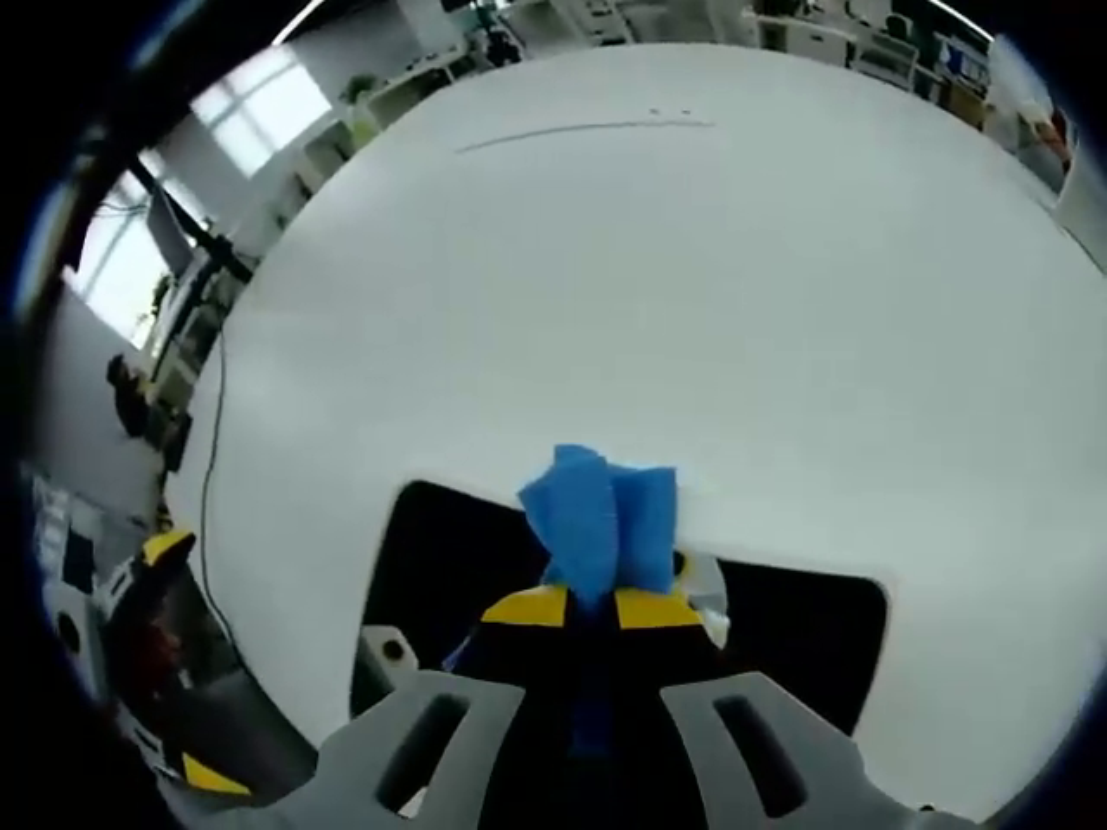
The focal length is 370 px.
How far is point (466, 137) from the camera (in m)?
0.359
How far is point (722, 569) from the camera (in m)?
0.120
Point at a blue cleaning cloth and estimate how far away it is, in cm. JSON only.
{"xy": [601, 517], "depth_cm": 10.6}
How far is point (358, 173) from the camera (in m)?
0.452
